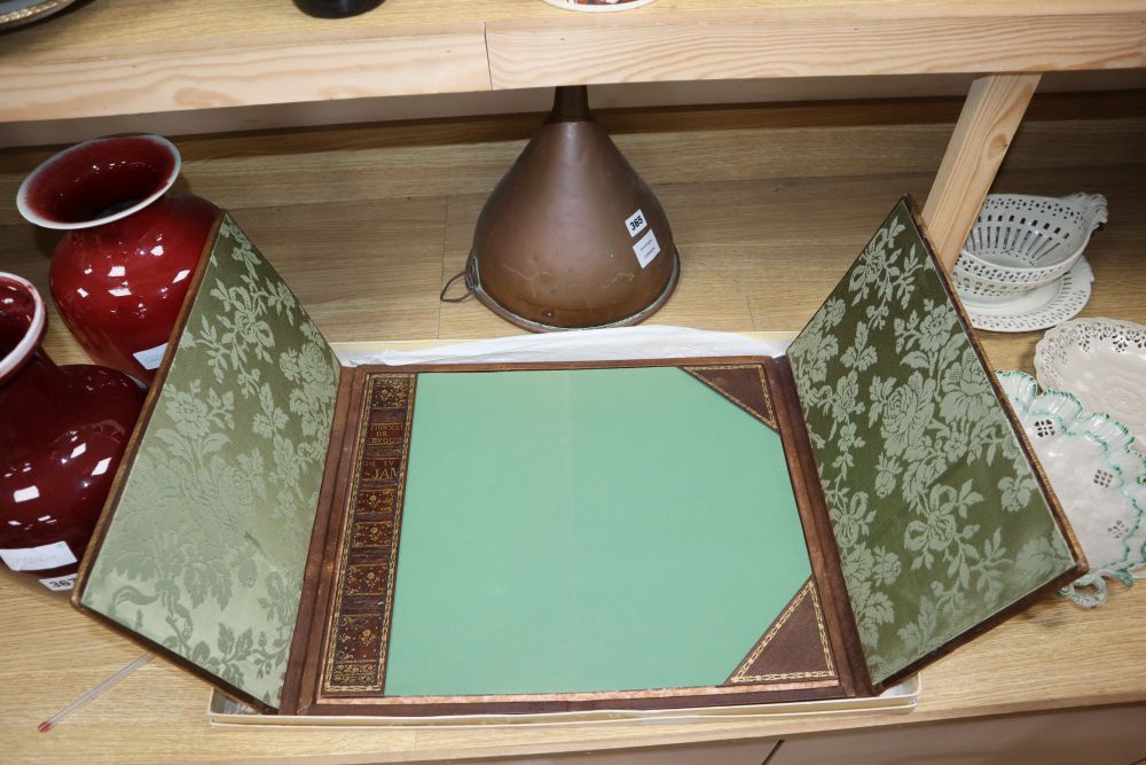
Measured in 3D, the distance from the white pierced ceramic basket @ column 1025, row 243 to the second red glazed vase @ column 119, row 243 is 96.4 cm.
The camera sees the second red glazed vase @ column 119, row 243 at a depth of 88.8 cm.
